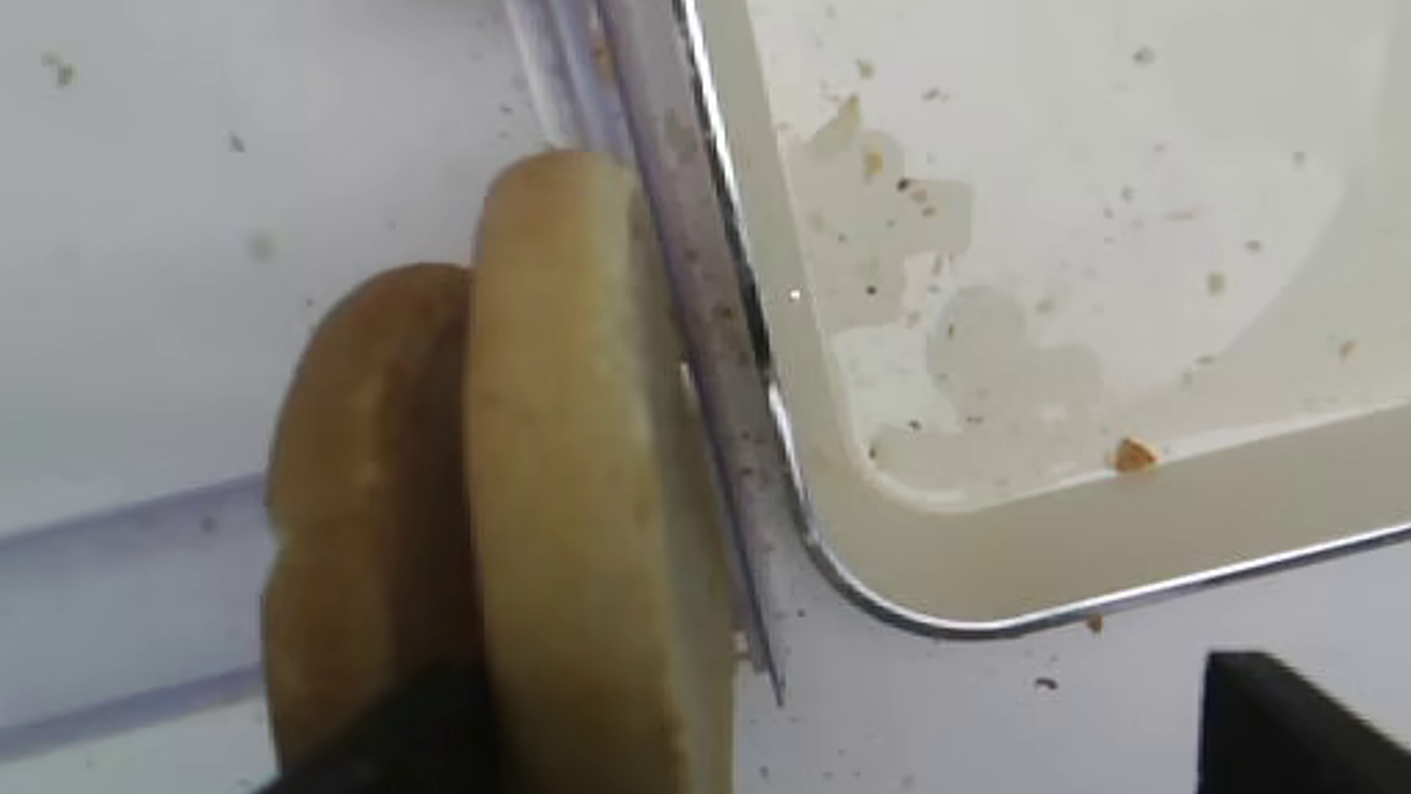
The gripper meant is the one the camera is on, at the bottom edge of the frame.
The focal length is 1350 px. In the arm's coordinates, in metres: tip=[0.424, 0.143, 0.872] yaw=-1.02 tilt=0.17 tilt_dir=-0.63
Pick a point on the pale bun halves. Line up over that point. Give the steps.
Pale bun halves: at (524, 704)
Going straight down, the gripper lands at: (744, 441)
Gap right in the image ≈ -0.028 m
Gap up in the image ≈ 0.006 m (measured parallel to the ground, though from here the point appears below the landing spot)
Image right, in the arm's axes = (cos(yaw), sin(yaw)) = (cos(-1.02), sin(-1.02)) = (0.523, -0.852)
Image up, in the arm's axes = (-sin(yaw), cos(yaw)) = (0.852, 0.523)
Move = gap right * image right + gap up * image up = -0.028 * (0.523, -0.852) + 0.006 * (0.852, 0.523) = (-0.010, 0.027) m
New position = tip + move = (0.424, 0.143) + (-0.010, 0.027) = (0.414, 0.170) m
Length of the move = sqrt((-0.010)^2 + 0.027^2) = 0.029 m
Lined up already (within 0.02 m)? 0.029 >= 0.02, so no
